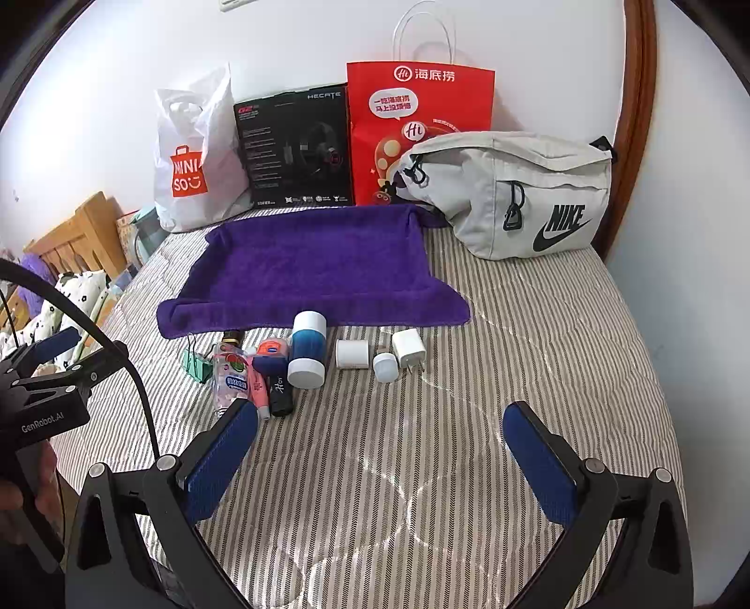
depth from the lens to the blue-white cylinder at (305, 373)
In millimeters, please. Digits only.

253

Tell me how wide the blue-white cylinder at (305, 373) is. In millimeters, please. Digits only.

35

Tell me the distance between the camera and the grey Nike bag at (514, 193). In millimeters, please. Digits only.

318

